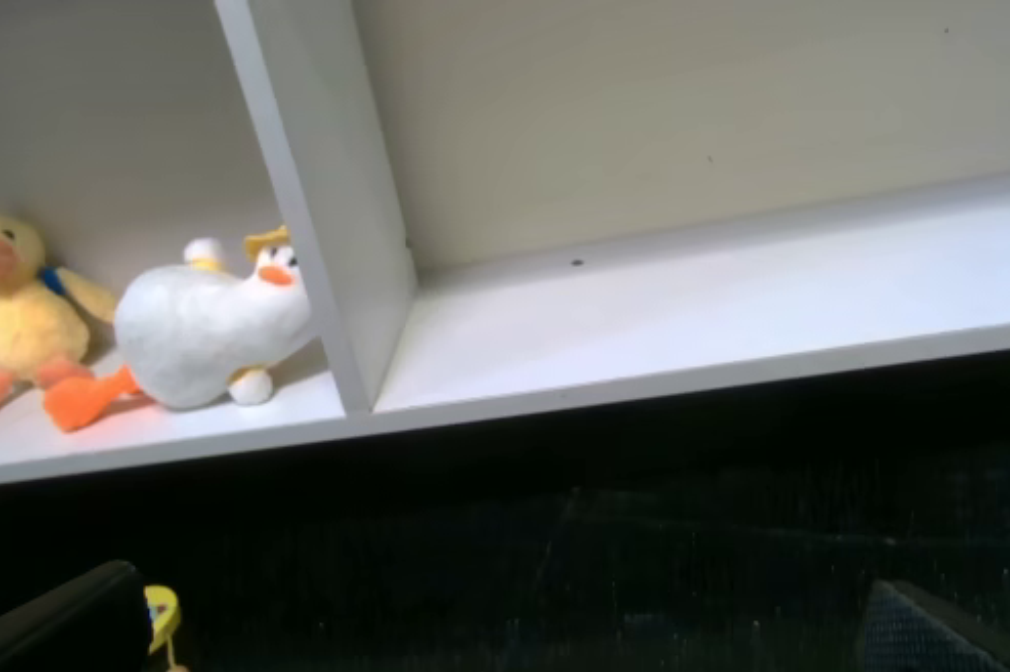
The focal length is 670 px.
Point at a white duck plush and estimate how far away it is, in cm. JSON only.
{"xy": [214, 326], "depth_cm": 34.0}
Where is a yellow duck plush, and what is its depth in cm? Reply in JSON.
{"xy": [31, 330], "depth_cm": 43.0}
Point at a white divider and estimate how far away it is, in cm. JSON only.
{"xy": [296, 48], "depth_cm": 29.6}
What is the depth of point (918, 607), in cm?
8.2
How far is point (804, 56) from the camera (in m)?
0.427
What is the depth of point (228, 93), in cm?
42.5
